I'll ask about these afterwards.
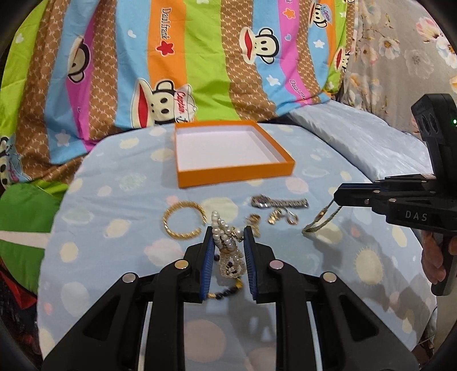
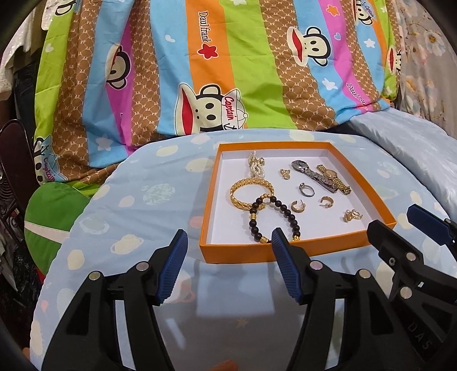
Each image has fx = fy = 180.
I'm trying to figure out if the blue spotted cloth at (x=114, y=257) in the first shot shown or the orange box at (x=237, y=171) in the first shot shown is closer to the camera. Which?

Of the two, the blue spotted cloth at (x=114, y=257) in the first shot shown and the orange box at (x=237, y=171) in the first shot shown, the one nearest the camera is the blue spotted cloth.

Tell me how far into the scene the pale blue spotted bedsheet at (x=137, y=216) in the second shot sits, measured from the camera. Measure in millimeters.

The pale blue spotted bedsheet at (x=137, y=216) in the second shot sits 214 millimeters from the camera.

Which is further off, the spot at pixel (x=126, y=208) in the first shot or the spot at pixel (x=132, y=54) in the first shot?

Between the spot at pixel (x=126, y=208) in the first shot and the spot at pixel (x=132, y=54) in the first shot, the object deeper in the scene is the spot at pixel (x=132, y=54) in the first shot.

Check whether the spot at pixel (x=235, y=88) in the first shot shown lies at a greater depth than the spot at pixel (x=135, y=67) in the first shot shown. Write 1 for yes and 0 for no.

1

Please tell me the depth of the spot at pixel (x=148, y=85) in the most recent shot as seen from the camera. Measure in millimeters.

Relative to the camera, the spot at pixel (x=148, y=85) in the most recent shot sits at a depth of 482 millimeters.

